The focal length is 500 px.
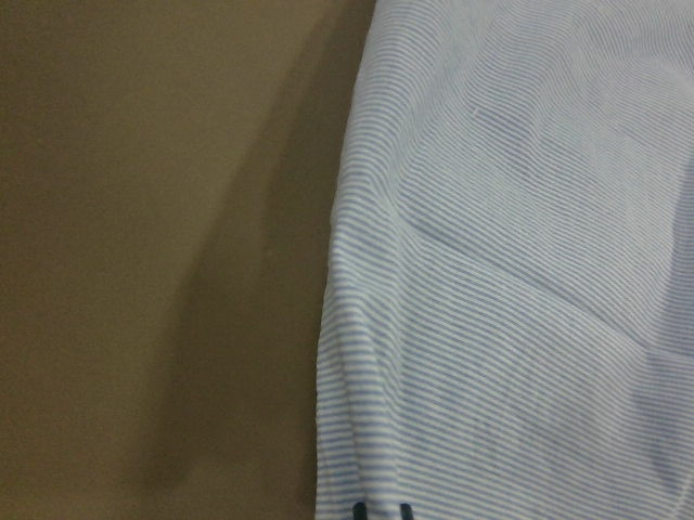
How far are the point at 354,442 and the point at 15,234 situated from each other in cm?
11.8

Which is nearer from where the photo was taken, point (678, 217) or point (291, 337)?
point (291, 337)

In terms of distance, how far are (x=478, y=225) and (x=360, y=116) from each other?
2.66 inches

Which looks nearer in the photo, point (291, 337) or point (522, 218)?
point (291, 337)

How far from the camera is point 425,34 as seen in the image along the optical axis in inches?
8.05

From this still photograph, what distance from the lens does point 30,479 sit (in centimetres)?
14.2

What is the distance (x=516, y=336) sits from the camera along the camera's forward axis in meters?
0.206

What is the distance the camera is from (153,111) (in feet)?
0.570

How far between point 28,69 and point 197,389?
115 millimetres

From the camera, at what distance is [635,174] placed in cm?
26.6

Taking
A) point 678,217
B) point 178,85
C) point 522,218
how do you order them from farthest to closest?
point 678,217 → point 522,218 → point 178,85

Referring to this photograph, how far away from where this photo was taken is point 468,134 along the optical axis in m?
0.221

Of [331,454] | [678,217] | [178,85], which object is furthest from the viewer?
[678,217]

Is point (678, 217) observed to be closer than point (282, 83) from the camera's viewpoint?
No

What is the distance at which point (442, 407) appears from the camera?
189mm

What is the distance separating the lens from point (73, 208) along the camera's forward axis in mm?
158

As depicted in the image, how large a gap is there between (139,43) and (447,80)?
12.2 centimetres

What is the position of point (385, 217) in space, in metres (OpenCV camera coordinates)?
(0.014, -0.017, 0.182)

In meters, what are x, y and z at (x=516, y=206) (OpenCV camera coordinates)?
(0.075, -0.025, 0.223)

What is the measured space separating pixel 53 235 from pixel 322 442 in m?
0.105

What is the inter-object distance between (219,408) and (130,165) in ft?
0.283

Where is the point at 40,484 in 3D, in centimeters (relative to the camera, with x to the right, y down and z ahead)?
(-8.7, 6.3, 14.2)

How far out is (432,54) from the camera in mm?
206
